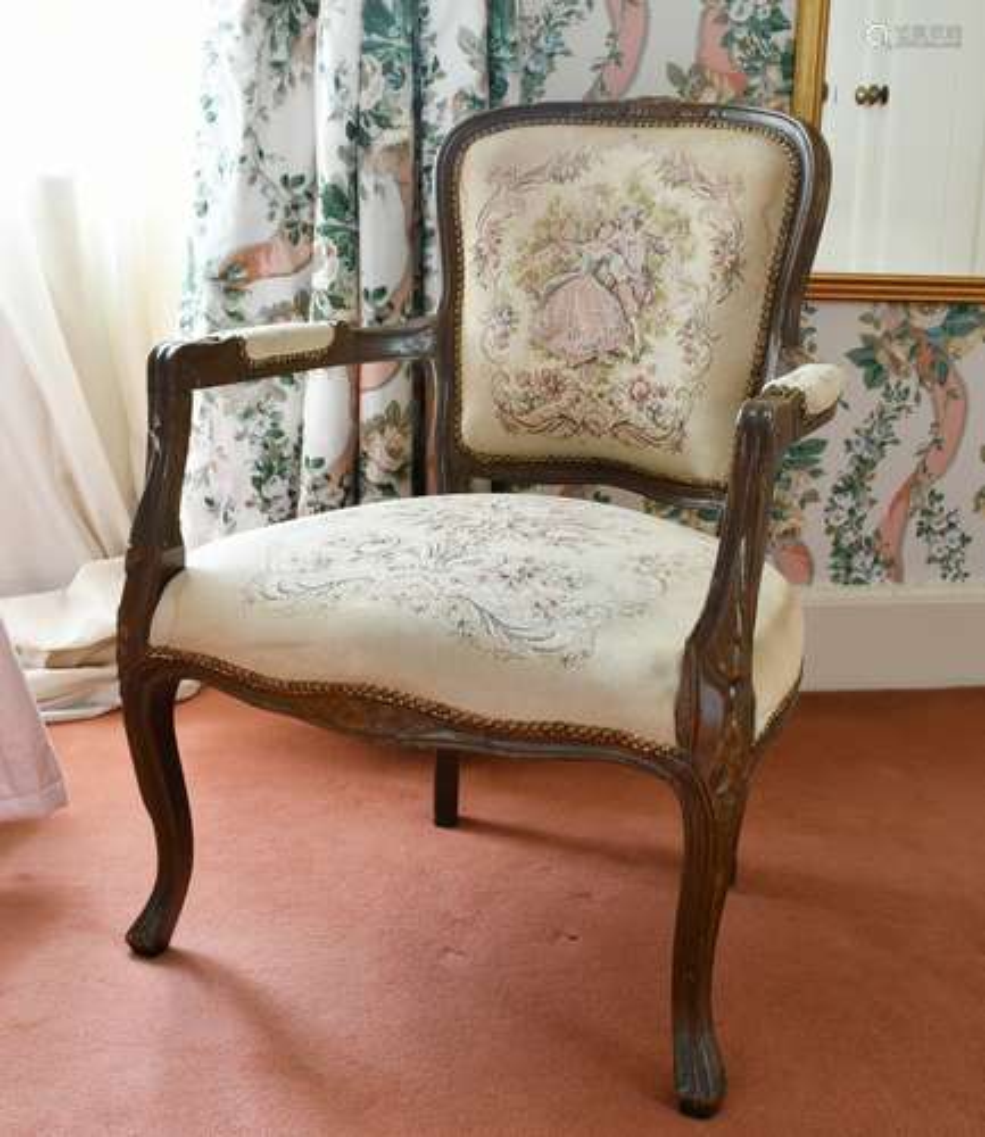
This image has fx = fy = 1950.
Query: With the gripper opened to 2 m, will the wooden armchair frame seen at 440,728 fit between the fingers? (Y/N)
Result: Y
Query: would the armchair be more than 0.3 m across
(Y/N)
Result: Y
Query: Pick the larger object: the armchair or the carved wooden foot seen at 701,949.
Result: armchair
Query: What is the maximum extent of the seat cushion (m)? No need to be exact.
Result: 0.6
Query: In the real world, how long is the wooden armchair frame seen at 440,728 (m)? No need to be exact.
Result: 1.0
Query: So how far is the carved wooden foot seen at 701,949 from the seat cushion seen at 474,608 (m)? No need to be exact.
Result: 0.4
